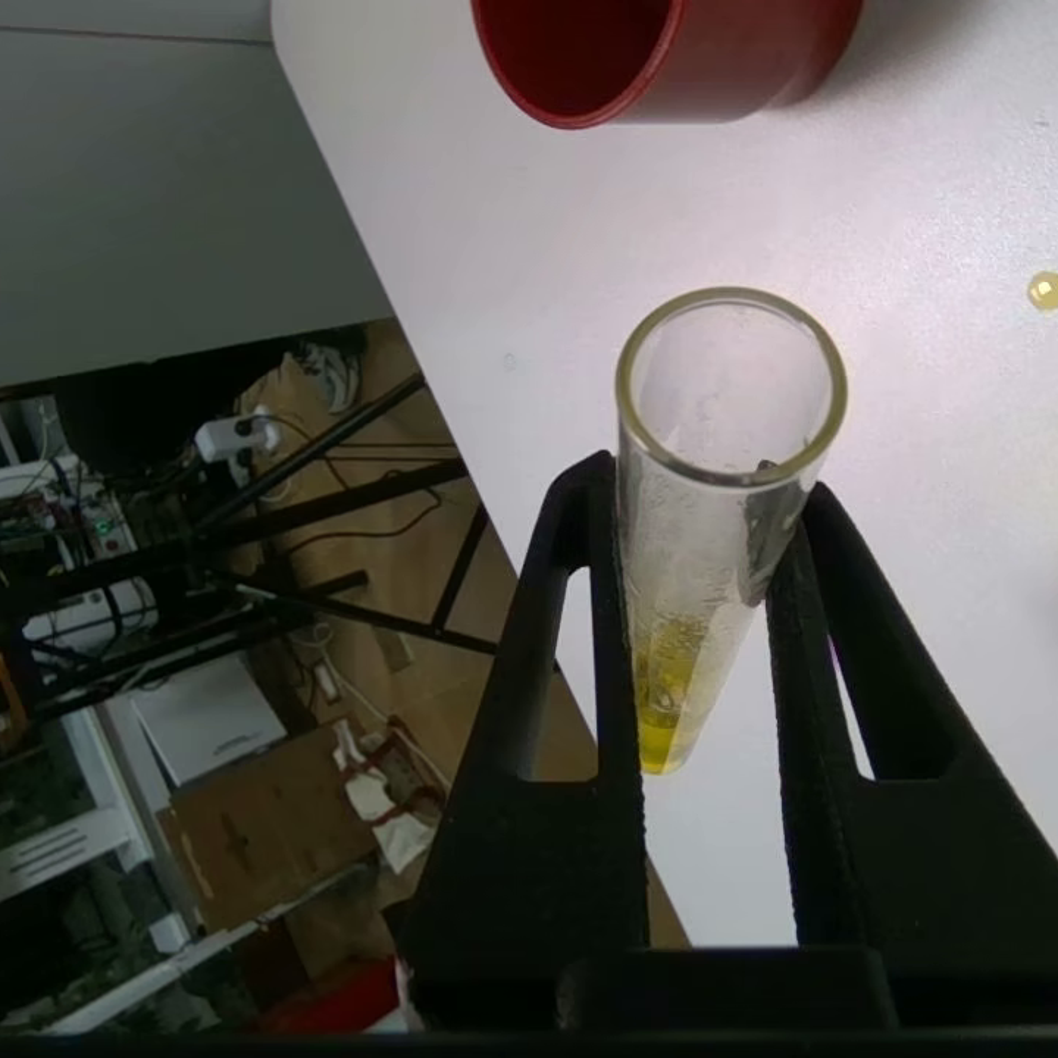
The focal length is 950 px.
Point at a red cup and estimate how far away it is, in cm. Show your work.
Position in the image: (598, 60)
Edge pixels: (490, 64), (833, 64)
Apparent size = 833 - 490 = 343 px
True size ≈ 10.3 cm
Depth = focal length · true size / apparent size = 950 · 10.3 / 343 = 28.5 cm
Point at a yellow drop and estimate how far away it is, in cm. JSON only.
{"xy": [1049, 284], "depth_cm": 26.8}
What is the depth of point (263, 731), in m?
2.617
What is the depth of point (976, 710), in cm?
32.1
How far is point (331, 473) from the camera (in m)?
2.148
